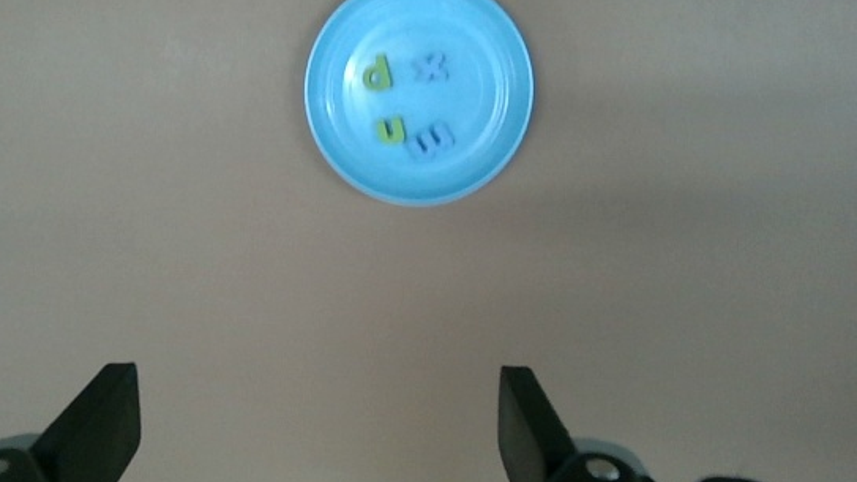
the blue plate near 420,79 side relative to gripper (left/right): right
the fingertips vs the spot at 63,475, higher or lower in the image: higher
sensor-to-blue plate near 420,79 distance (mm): 555
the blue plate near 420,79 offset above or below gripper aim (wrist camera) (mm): 109 up
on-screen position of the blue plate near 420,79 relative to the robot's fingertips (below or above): above
